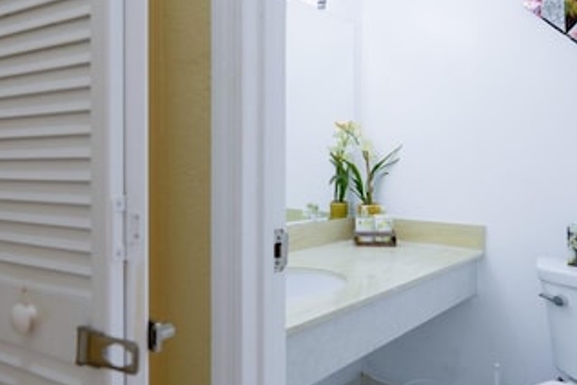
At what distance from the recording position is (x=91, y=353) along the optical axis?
59 centimetres

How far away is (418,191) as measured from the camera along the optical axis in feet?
7.26

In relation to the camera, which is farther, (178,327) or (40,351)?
(178,327)

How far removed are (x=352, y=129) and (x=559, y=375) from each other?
1219mm

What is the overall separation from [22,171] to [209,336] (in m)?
0.40

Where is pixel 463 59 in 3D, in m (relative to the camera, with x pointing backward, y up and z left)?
(-2.06, 0.57, -0.73)

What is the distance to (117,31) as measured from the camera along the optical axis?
1.87ft

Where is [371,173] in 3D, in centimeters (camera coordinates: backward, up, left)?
(-230, 10, -38)

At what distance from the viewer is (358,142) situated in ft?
7.32

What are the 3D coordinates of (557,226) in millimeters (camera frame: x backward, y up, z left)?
(-1897, -121, -1010)

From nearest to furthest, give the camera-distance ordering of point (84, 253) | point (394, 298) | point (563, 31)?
point (84, 253) → point (394, 298) → point (563, 31)

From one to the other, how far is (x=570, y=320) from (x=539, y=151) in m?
0.63

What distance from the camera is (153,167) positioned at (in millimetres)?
830

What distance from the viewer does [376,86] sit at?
90.4 inches

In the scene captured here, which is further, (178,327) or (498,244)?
(498,244)

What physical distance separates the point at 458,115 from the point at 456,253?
588mm

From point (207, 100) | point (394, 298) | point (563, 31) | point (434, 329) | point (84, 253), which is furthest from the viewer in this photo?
point (434, 329)

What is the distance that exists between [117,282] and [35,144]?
25cm

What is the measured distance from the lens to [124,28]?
58 centimetres

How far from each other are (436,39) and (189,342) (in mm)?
1804

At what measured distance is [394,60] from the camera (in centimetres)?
224

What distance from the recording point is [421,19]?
2.16 m

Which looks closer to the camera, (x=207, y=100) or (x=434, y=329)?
(x=207, y=100)
